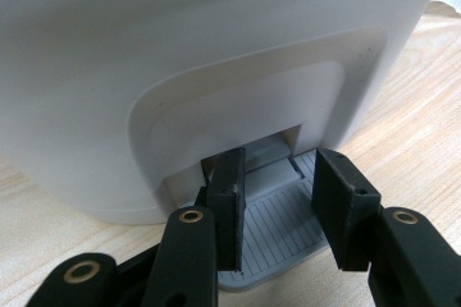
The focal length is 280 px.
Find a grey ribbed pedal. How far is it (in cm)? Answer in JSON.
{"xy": [283, 234], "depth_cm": 9.3}
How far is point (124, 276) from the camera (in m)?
0.060
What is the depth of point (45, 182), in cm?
7.9
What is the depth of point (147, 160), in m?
0.075
